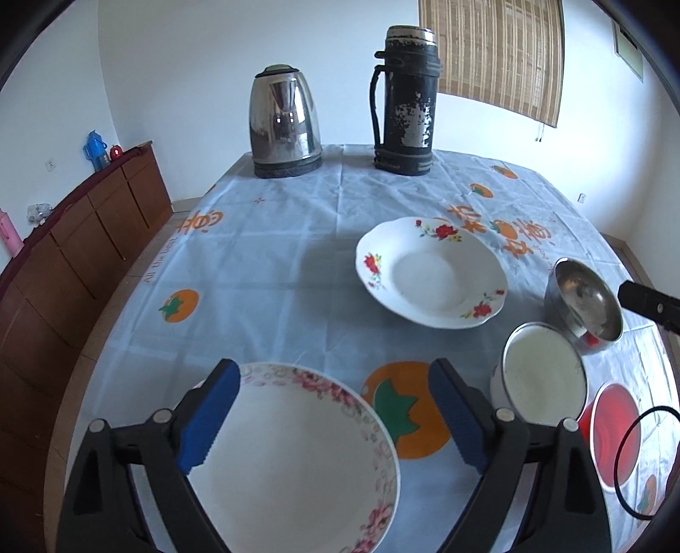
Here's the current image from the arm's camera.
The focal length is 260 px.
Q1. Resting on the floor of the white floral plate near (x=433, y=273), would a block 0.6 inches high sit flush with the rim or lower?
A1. Yes

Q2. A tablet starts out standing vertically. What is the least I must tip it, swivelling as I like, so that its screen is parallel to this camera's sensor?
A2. Around 45 deg

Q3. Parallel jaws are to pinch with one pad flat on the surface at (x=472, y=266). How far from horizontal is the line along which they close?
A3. Around 57 deg

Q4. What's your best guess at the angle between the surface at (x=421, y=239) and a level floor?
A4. Around 39 deg

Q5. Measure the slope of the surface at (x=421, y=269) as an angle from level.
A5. Around 0 deg

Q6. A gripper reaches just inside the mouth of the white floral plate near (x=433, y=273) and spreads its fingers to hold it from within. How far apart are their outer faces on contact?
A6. Around 6.4 inches

